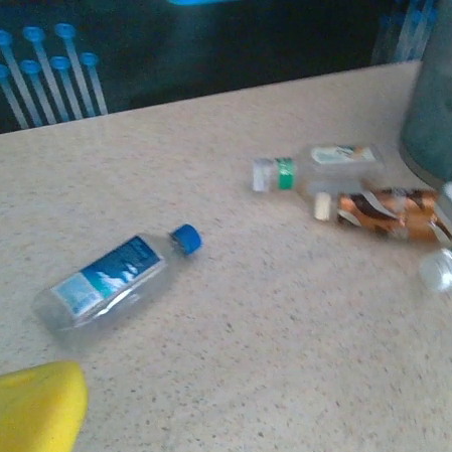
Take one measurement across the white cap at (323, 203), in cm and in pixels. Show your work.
Physical span ≈ 3.4 cm
Opposite edges: (323, 192), (323, 220)
Span in pixels = 220 − 192 = 28 px
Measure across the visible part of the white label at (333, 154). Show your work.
Physical span ≈ 7.6 cm
Opposite edges: (311, 156), (371, 152)
Span in pixels = √((371 − 311)² + (156 − 152)²) = 60 px
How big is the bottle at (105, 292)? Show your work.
Physical span ≈ 16.0 cm
Opposite edges: (47, 327), (200, 236)
Span in pixels = √((200 − 47)² + (327 − 236)²) = 178 px
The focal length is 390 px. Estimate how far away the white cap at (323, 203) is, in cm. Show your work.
Depth = focal length × physical span ÷ span in pixels = 390 × 3.4 ÷ 28 = 47.4 cm
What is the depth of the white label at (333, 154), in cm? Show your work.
Depth = focal length × physical span ÷ span in pixels = 390 × 7.6 ÷ 60 = 49.4 cm
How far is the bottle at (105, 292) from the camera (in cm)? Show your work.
Depth = focal length × physical span ÷ span in pixels = 390 × 16.0 ÷ 178 = 35.1 cm
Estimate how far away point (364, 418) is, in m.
0.34
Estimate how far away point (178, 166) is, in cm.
53.3
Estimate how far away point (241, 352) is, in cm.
37.1
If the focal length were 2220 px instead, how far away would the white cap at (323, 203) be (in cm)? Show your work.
Depth = focal length × physical span ÷ span in pixels = 2220 × 3.4 ÷ 28 = 269.6 cm
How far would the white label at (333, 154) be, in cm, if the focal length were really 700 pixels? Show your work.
Depth = focal length × physical span ÷ span in pixels = 700 × 7.6 ÷ 60 = 88.7 cm
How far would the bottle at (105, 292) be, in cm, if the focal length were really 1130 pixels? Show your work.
Depth = focal length × physical span ÷ span in pixels = 1130 × 16.0 ÷ 178 = 101.6 cm
